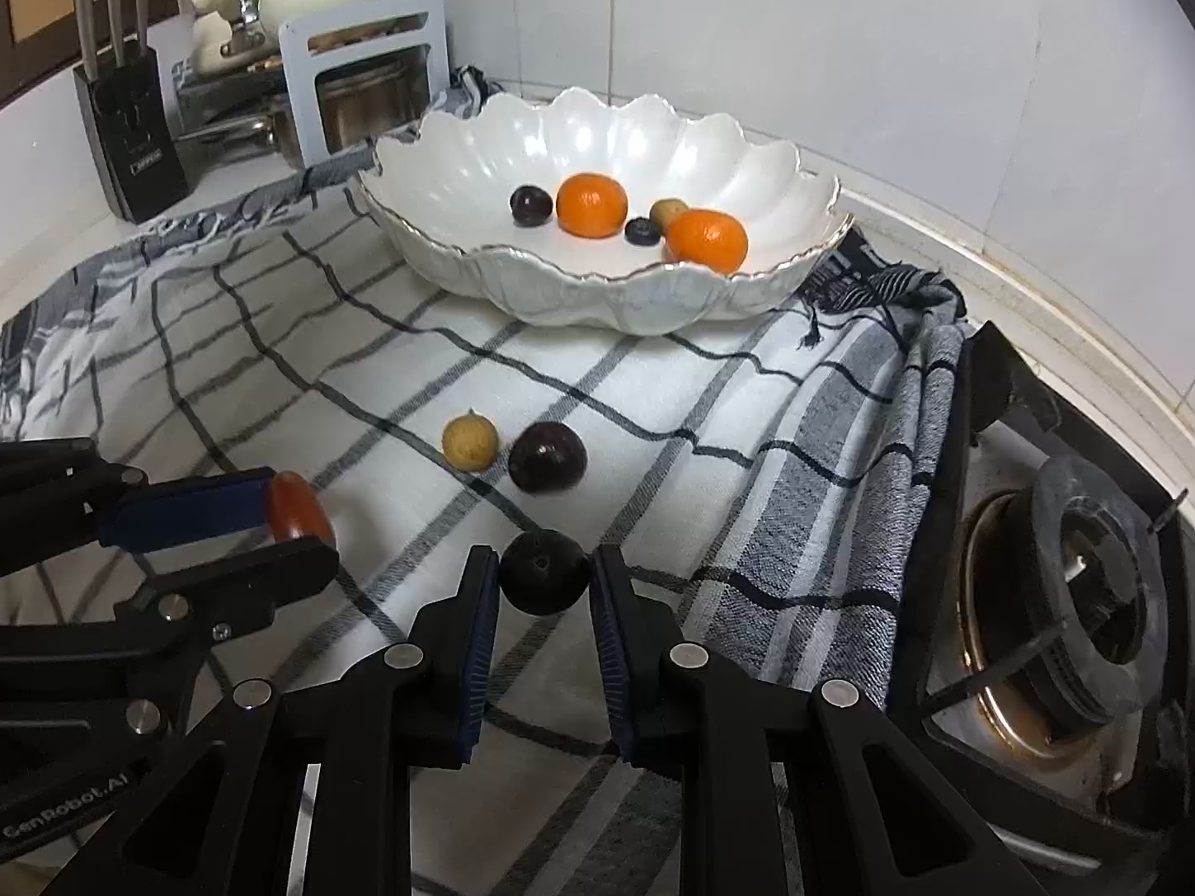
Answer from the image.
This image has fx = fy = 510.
What's the grasp width for the round near-black fruit? No need to be exact. Answer: Something like 2 cm.
how far away is the round near-black fruit at pixel (544, 571) from the scalloped white ceramic bowl at pixel (701, 143)
No need to be exact. Answer: About 35 cm, straight-line.
How far is the round near-black fruit from me, looking through this camera? No need to be exact. Answer: Roughly 12 cm from the viewpoint.
distance from camera to the scalloped white ceramic bowl? No need to be exact. Answer: Its depth is about 33 cm.
